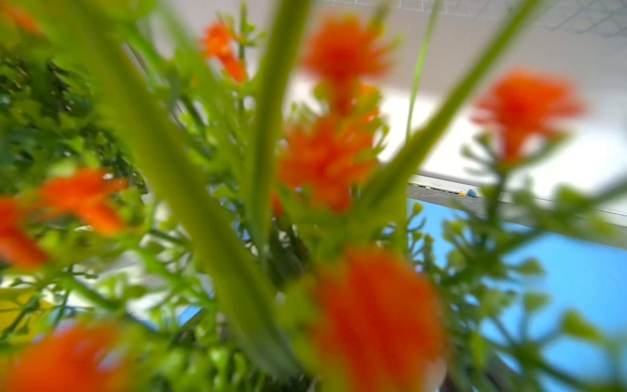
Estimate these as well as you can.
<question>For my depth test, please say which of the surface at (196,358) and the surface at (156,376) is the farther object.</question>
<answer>the surface at (196,358)</answer>
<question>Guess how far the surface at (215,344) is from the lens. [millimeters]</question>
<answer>approximately 94 millimetres</answer>
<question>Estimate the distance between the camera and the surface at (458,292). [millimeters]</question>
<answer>approximately 99 millimetres</answer>
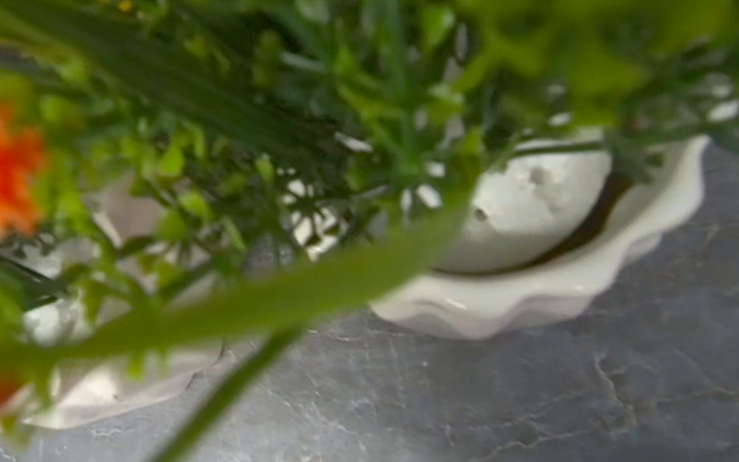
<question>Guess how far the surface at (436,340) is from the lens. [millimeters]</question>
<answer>approximately 172 millimetres</answer>
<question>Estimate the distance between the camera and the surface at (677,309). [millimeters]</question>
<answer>approximately 170 millimetres</answer>
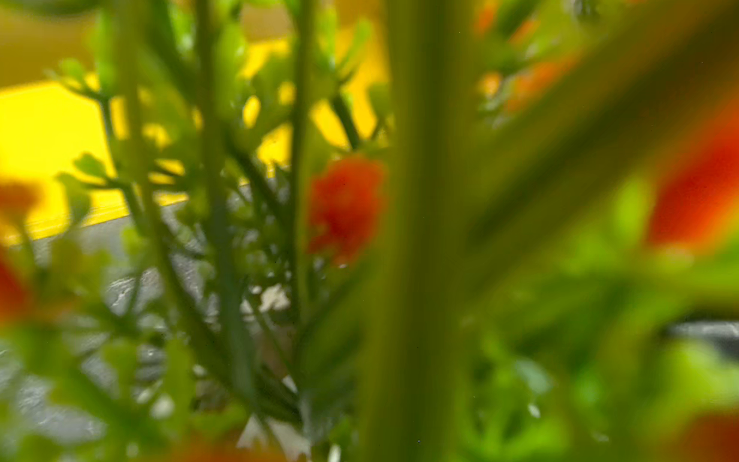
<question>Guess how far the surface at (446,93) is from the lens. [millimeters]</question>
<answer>approximately 40 millimetres</answer>
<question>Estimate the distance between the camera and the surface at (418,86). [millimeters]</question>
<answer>approximately 40 millimetres</answer>
